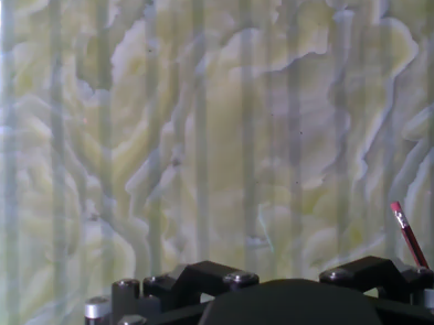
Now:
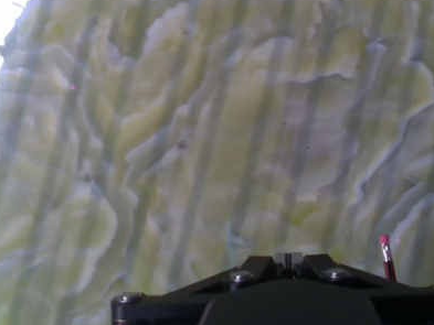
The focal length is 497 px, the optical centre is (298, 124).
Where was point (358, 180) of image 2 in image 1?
[358, 152]
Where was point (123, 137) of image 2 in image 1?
[117, 169]
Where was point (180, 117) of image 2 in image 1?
[167, 135]
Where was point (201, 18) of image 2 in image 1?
[161, 32]
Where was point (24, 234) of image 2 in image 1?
[49, 285]
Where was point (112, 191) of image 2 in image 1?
[121, 224]
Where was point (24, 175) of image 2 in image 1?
[34, 230]
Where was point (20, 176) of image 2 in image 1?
[30, 232]
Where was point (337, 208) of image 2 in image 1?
[345, 186]
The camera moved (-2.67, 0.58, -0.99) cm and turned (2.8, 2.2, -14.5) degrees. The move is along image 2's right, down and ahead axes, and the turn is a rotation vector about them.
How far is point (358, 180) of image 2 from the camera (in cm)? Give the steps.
In image 1: (358, 152)
Lens distortion: small
With the camera's turn undone = (358, 152) rotated by (-2.8, -2.2, 14.5) degrees = (327, 188)
Shift in x = 327 - 358 = -31 px
Pixels from centre = 327 - 298 = 29 px
Depth = (focal length * move right - pixels from centre * move ahead) / shift = (497 * (-2.67) - 29 * (-0.99)) / (-31) = (-1326.99 - (-28.71)) / (-31) = -1298.28 / (-31) = 41.9 cm
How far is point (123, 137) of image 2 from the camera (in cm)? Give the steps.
In image 1: (117, 169)
Lens distortion: small
With the camera's turn undone = (117, 169) rotated by (-2.8, -2.2, 14.5) degrees = (86, 144)
Shift in x = 86 - 123 = -37 px
Pixels from centre = 86 - 298 = -212 px
Depth = (focal length * move right - pixels from centre * move ahead) / shift = (497 * (-2.67) - (-212) * (-0.99)) / (-37) = (-1326.99 - 209.88) / (-37) = -1536.87 / (-37) = 41.5 cm
